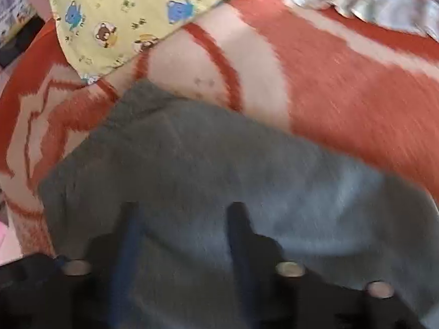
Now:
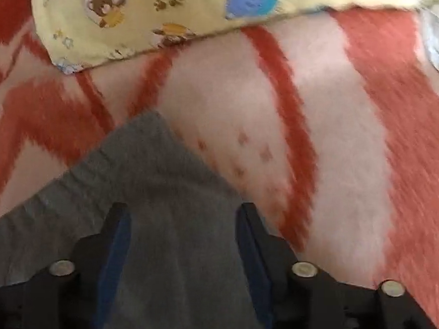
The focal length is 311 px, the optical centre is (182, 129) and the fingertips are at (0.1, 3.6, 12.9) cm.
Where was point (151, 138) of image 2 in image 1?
[146, 88]
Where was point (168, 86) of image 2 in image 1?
[150, 69]
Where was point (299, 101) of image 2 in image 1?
[221, 52]
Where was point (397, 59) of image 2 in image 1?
[273, 11]
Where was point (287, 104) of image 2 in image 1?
[216, 55]
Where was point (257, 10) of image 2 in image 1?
[184, 14]
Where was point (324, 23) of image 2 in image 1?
[224, 8]
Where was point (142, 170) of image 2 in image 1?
[144, 103]
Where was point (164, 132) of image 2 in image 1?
[153, 86]
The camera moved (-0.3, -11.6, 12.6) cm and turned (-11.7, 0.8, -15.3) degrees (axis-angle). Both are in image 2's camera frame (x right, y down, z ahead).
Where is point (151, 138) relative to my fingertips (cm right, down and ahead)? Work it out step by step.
Match in image 1: (146, 88)
Lens distortion: small
With the camera's turn undone = (146, 88) rotated by (11.7, -0.8, 15.3) degrees = (161, 12)
Parallax in y = 12 − 138 = -126 px
Pixels from centre = 12 − 129 = -117 px
Depth = (focal length × move down − pixels from centre × move ahead) / parallax = (311 × (-11.6) − (-117) × 12.6) / (-126) = (-3607.6 − (-1474.2)) / (-126) = -2133.4 / (-126) = 16.9 cm
Right of the camera = (x − centre x) × depth / focal length = (151 − 182) × 16.9 / 311 = -1.7 cm
Down from the camera = (y − centre y) × depth / focal length = (138 − 129) × 16.9 / 311 = 0.5 cm
Offset = (right, down, depth) − fingertips = (-1.7, 0.5, 16.9) − (0.1, 3.6, 12.9) = (-1.8, -3.1, 4.0) cm
Between the fingers? no
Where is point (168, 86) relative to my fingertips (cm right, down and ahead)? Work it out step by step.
Match in image 1: (150, 69)
Lens distortion: small
With the camera's turn undone = (150, 69) rotated by (11.7, -0.8, 15.3) degrees = (170, -8)
Parallax in y = -8 − 86 = -94 px
Pixels from centre = -8 − 129 = -137 px
Depth = (focal length × move down − pixels from centre × move ahead) / parallax = (311 × (-11.6) − (-137) × 12.6) / (-94) = (-3607.6 − (-1726.2)) / (-94) = -1881.4 / (-94) = 20.0 cm
Right of the camera = (x − centre x) × depth / focal length = (168 − 182) × 20.0 / 311 = -0.9 cm
Down from the camera = (y − centre y) × depth / focal length = (86 − 129) × 20.0 / 311 = -2.8 cm
Offset = (right, down, depth) − fingertips = (-0.9, -2.8, 20.0) − (0.1, 3.6, 12.9) = (-1.0, -6.4, 7.1) cm
Between the fingers? no
